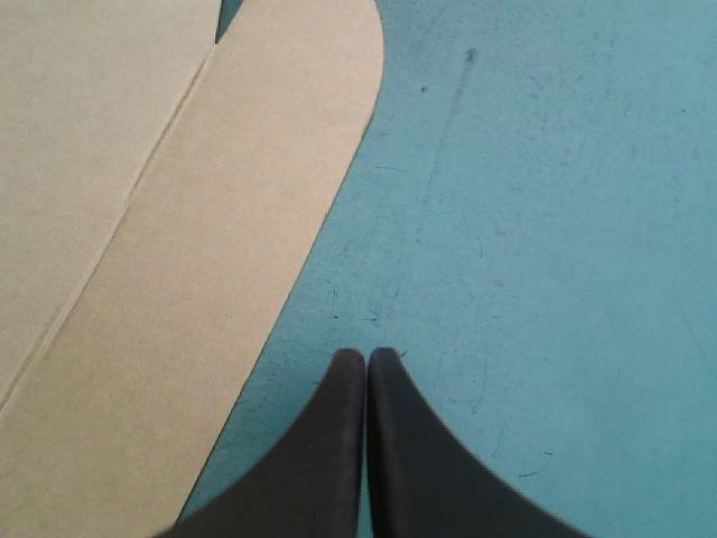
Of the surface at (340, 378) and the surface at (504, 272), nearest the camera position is the surface at (340, 378).
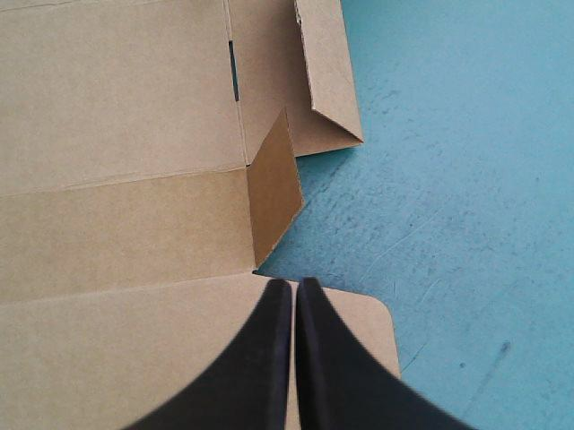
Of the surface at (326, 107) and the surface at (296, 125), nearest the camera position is the surface at (326, 107).
